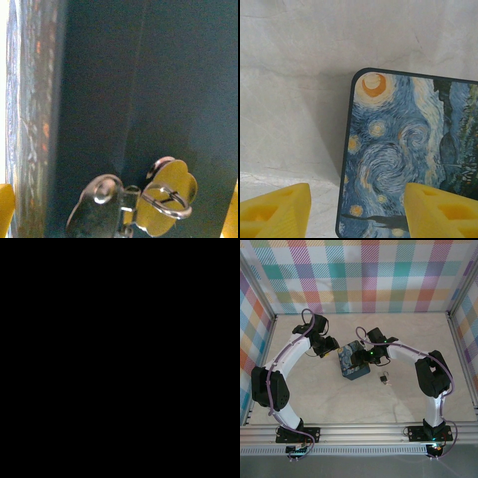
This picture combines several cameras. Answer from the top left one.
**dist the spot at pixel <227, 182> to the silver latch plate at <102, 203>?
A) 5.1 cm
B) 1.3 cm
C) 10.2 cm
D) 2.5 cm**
A

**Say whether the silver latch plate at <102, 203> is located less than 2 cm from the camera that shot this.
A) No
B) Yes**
A

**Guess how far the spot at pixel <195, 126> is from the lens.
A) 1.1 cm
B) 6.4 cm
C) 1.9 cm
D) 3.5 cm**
B

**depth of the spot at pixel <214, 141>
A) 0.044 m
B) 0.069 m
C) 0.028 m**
B

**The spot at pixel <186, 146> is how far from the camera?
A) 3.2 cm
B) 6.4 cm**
B

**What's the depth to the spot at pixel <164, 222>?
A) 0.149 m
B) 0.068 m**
B

